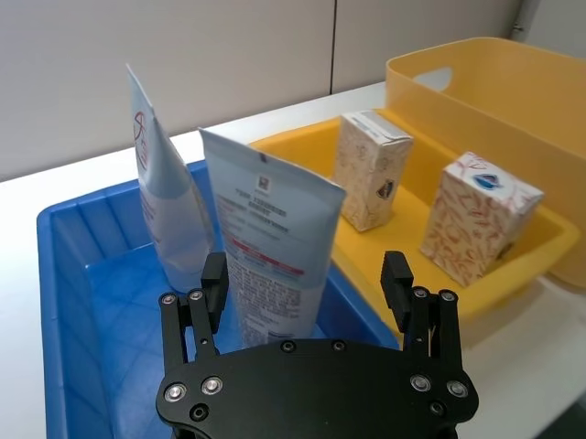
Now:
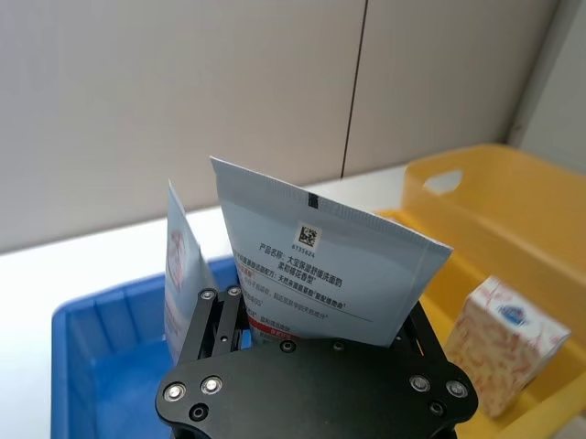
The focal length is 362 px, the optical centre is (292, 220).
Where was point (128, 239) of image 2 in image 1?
[113, 158]
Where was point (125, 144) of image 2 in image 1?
[95, 55]
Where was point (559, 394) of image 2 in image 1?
[530, 254]
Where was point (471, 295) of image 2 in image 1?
[446, 169]
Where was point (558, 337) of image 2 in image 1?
[530, 197]
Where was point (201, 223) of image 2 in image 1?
[186, 141]
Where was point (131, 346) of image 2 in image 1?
[121, 249]
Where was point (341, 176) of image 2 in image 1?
[330, 92]
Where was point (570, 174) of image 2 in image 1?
[565, 55]
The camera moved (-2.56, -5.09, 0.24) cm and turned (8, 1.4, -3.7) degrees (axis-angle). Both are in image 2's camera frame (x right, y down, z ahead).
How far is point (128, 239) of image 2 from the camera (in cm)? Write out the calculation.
Match in image 1: (113, 158)
Lens distortion: small
Corrected for the turn = (113, 158) rotated by (-8, -1.4, 3.7) degrees = (108, 197)
Disparity in y = 197 - 239 = -42 px
Pixels from centre = 197 - 220 = -23 px
Depth = (focal length * move down - pixels from centre * move ahead) / disparity = (362 * (-5.09) - (-23) * 0.24) / (-42) = (-1842.58 - (-5.52)) / (-42) = -1837.06 / (-42) = 43.7 cm
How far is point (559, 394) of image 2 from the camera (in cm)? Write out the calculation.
Match in image 1: (530, 254)
Lens distortion: small
Corrected for the turn = (530, 254) rotated by (-8, -1.4, 3.7) degrees = (519, 320)
Disparity in y = 320 - 394 = -74 px
Pixels from centre = 320 - 220 = 100 px
Depth = (focal length * move down - pixels from centre * move ahead) / disparity = (362 * (-5.09) - 100 * 0.24) / (-74) = (-1842.58 - 24) / (-74) = -1866.58 / (-74) = 25.2 cm
